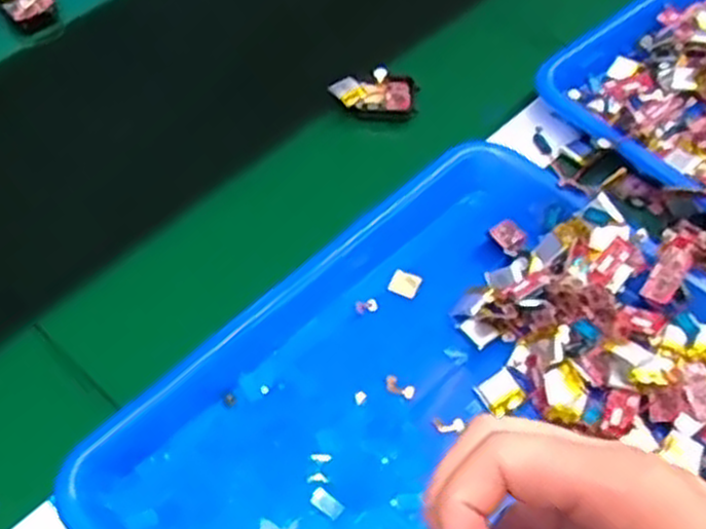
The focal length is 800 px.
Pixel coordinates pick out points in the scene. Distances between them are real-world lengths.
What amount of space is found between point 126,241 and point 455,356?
91.9 cm

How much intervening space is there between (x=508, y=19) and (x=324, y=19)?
28.30 inches

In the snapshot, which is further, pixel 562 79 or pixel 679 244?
pixel 562 79

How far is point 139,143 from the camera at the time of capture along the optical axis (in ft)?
4.12

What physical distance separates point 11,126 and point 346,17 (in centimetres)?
61.4

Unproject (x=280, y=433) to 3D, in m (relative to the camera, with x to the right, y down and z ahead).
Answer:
(-0.038, 0.087, 0.407)

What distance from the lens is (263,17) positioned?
4.549ft

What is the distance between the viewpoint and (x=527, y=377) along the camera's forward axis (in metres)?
0.43

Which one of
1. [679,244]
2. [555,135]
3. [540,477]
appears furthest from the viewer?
[555,135]

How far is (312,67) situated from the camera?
1.48 meters

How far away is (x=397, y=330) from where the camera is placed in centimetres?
45.0

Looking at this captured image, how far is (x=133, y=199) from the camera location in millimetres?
1253

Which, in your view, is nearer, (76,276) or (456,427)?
(456,427)

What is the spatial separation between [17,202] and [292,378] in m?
0.82

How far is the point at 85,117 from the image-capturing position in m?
1.20

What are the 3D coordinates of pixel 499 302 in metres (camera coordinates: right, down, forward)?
(0.079, 0.021, 0.444)

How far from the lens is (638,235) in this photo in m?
0.46

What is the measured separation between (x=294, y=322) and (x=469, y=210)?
5.03 inches

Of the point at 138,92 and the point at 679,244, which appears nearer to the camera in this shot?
the point at 679,244

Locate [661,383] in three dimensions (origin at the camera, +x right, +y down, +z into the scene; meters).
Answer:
(0.152, 0.060, 0.411)

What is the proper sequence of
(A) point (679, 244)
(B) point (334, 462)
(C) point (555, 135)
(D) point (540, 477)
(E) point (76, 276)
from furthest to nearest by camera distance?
(E) point (76, 276) > (C) point (555, 135) > (A) point (679, 244) > (B) point (334, 462) > (D) point (540, 477)

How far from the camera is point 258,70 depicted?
56.71 inches

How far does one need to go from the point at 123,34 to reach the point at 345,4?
40.5 centimetres
